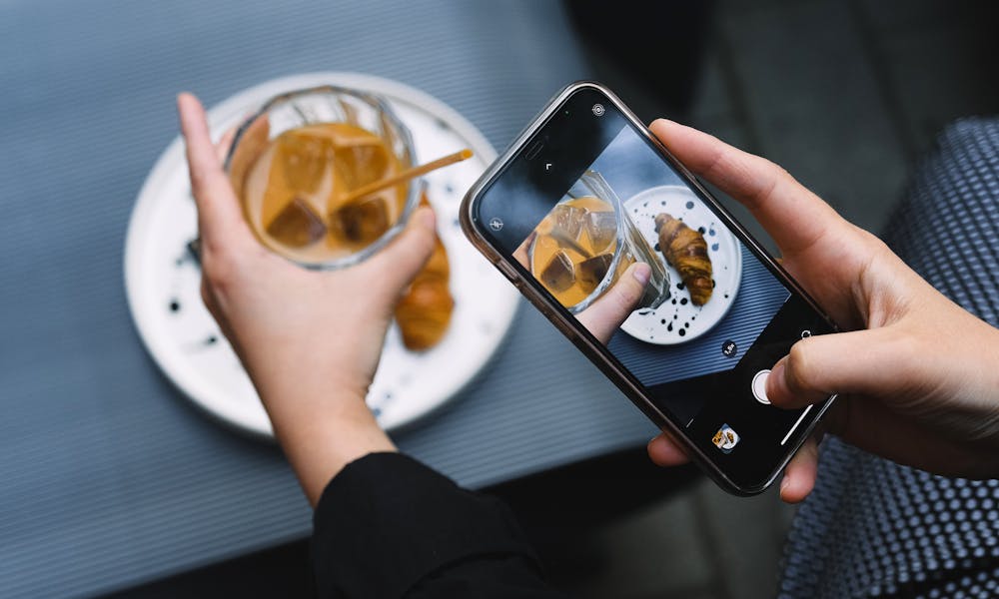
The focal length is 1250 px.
Does the ice cube at column 304, row 158 have a width larger than 0.049 m?
[A] Yes [B] No
B
0.36 m of clearance, enough for the white plate at column 398, row 366?
[A] No [B] Yes
B
What would you say the width of the glass of iced coffee at column 324, row 176 is?
[A] 0.092 m [B] 0.046 m [C] 0.186 m
A
